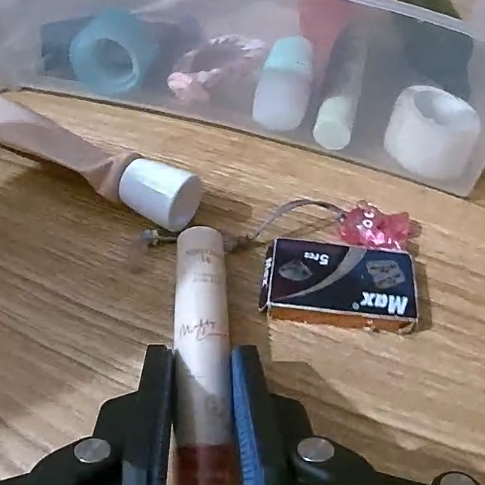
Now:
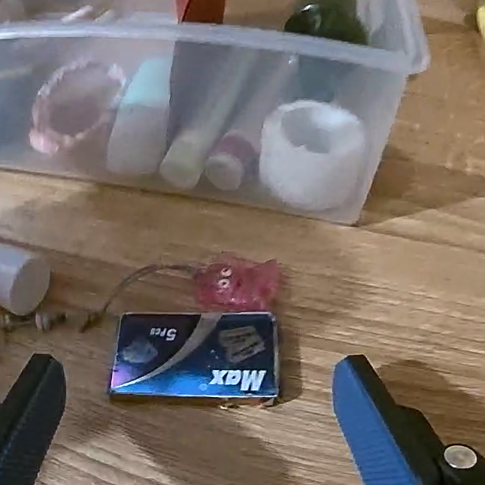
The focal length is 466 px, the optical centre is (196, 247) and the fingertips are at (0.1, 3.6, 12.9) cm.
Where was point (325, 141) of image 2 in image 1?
[448, 120]
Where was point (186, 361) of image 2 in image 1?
[338, 283]
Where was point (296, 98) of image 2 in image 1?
[423, 83]
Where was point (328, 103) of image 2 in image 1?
[448, 92]
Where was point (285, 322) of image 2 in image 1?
[415, 266]
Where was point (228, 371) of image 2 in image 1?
[377, 294]
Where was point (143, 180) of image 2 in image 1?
[286, 133]
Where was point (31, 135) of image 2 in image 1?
[171, 83]
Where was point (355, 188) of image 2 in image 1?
[468, 165]
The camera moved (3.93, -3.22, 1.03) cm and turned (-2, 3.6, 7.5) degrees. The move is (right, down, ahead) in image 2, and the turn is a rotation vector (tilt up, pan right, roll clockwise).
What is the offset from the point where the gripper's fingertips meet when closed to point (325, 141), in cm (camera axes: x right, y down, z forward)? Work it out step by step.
In image 1: (448, 120)
Lens distortion: too large to triangulate
Depth by eye: about 13.8 cm
Right of the camera: about 4.0 cm
Down from the camera: about -3.3 cm
Offset = (right, down, depth) - fingertips = (4.0, -3.3, 13.8) - (0.1, 3.6, 12.9) = (3.9, -6.9, 0.9) cm
Between the fingers? no
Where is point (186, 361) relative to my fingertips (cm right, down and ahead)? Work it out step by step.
In image 1: (338, 283)
Lens distortion: small
Without the rotation = (338, 283) rotated by (2, -3.6, -7.5) degrees = (309, 250)
Disparity in x = 309 - 186 = 123 px
Pixels from centre = 309 - 196 = 113 px
Depth = (focal length * move right - pixels from centre * move ahead) / disparity = (466 * 3.93 - 113 * 1.03) / 123 = (1831.38 - 116.39) / 123 = 1714.99 / 123 = 13.9 cm
Right of the camera = (x - centre x) * depth / focal length = (186 - 196) * 13.9 / 466 = -0.3 cm
Down from the camera = (y - centre y) * depth / focal length = (361 - 247) * 13.9 / 466 = 3.4 cm
Offset = (right, down, depth) - fingertips = (-0.3, 3.4, 13.9) - (0.1, 3.6, 12.9) = (-0.4, -0.2, 1.0) cm
Between the fingers? maybe
